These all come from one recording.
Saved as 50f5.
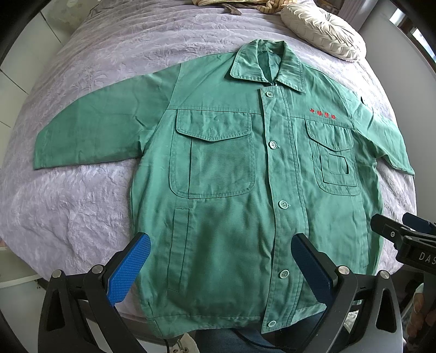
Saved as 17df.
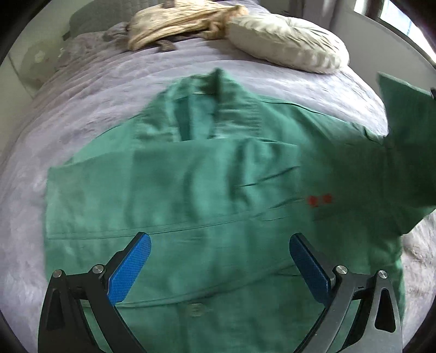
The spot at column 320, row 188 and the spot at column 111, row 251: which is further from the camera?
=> spot at column 320, row 188
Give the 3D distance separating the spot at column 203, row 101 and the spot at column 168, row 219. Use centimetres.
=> 15.8
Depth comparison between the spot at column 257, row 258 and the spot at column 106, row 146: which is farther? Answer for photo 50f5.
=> spot at column 106, row 146
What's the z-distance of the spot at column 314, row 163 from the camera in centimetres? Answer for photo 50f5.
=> 27.6
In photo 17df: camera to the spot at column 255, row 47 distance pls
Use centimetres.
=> 30.7
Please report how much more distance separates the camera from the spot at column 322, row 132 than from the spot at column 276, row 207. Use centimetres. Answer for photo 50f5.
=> 4.7
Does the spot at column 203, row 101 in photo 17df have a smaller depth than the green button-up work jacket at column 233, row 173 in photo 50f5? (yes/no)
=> yes
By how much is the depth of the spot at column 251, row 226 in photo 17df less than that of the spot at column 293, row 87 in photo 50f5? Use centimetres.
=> 13.6
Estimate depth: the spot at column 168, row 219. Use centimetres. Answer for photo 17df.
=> 15.4
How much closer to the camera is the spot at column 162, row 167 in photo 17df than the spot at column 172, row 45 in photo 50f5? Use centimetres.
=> 12.5
